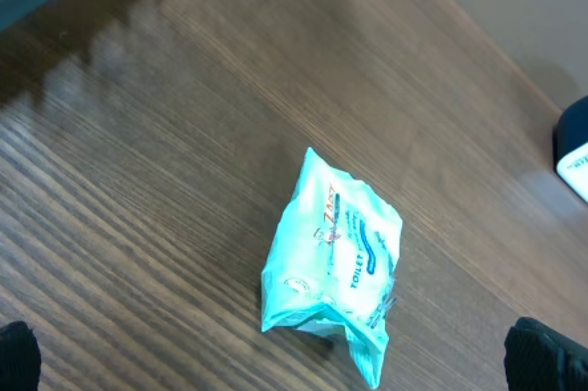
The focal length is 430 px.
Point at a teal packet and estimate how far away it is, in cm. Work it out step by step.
Location: (327, 276)
Opposite edges: (273, 245), (392, 286)
Span in the image = sqrt((392 - 273)^2 + (286 - 245)^2) = 126 px
Real span: about 6.6 cm
Depth = focal length * real span / span in the image = 430 * 6.6 / 126 = 22.5 cm
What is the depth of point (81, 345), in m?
0.172
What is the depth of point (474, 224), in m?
0.360
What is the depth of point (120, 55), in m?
0.240
